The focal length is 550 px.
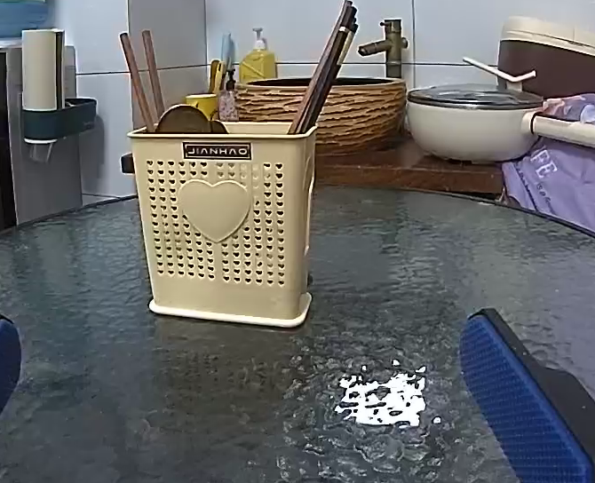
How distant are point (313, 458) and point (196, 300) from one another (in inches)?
7.73

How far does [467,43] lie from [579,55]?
352mm

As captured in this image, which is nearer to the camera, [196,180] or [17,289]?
[196,180]

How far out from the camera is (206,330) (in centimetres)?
43.5

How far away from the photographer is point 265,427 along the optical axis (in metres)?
0.321

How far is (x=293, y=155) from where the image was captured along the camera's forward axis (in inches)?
15.35

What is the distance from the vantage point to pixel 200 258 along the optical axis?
0.438 meters

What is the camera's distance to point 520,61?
107.0 cm

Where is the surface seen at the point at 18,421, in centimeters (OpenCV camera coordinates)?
(-17.2, 12.1, 30.3)

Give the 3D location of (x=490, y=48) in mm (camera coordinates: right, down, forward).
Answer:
(511, -479, 1291)

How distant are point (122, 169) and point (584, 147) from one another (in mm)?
935

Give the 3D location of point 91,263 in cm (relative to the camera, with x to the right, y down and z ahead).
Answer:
(-22.1, 2.8, 56.2)

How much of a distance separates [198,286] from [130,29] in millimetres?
892

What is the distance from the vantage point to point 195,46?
142.3 centimetres

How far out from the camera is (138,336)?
0.420 m

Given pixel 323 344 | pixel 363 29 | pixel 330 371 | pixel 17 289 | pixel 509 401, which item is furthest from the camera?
pixel 363 29

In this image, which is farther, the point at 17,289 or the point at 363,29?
the point at 363,29

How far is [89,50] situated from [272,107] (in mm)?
477

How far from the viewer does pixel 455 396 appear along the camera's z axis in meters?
0.346

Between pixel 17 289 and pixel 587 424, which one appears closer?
pixel 587 424

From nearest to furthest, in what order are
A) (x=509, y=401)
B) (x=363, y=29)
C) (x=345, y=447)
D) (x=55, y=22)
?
(x=509, y=401) → (x=345, y=447) → (x=55, y=22) → (x=363, y=29)

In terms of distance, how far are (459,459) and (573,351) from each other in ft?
0.515

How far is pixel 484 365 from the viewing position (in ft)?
0.379
